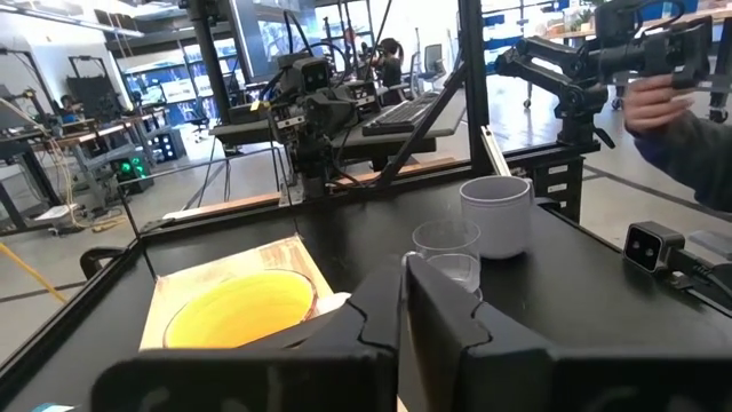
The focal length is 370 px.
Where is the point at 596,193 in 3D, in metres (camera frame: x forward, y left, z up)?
(2.730, -1.690, 0.117)

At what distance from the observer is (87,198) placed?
397.7 centimetres

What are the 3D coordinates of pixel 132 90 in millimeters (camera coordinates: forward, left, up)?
(4715, 3046, 1526)

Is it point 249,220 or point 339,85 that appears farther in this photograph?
point 249,220

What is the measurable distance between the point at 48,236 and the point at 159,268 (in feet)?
13.643

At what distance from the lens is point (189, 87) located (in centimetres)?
487.0

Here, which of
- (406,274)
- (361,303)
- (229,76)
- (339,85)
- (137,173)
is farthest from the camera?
(137,173)

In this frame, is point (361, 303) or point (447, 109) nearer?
point (361, 303)

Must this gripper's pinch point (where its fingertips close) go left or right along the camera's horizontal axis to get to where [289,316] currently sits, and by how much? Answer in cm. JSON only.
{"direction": "left", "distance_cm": 6.3}

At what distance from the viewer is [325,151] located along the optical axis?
30.07 inches

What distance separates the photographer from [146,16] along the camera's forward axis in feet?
15.031

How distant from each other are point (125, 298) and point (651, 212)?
2837 mm

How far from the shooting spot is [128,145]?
183.81 inches

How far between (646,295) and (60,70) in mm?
5545

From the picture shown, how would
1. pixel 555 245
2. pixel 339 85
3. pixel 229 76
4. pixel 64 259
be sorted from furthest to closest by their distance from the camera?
pixel 64 259 > pixel 229 76 > pixel 339 85 > pixel 555 245

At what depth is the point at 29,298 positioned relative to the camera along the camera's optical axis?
8.352 ft

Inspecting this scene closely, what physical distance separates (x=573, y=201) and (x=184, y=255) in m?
0.846

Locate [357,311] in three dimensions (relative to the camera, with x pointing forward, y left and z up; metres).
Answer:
(0.070, 0.002, -0.019)

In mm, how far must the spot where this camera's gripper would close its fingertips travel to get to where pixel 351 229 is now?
544

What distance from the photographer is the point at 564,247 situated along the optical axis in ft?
1.609

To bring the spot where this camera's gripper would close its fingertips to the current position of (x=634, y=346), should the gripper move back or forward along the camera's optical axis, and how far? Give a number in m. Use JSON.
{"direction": "forward", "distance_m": 0.217}

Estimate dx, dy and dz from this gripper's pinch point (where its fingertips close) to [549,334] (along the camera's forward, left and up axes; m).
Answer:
(0.246, -0.165, -0.102)

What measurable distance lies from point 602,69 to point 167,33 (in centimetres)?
533.7

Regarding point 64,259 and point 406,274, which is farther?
point 64,259

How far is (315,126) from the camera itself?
557 millimetres

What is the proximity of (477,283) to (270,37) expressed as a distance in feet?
3.543

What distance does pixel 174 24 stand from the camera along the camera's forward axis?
15.319ft
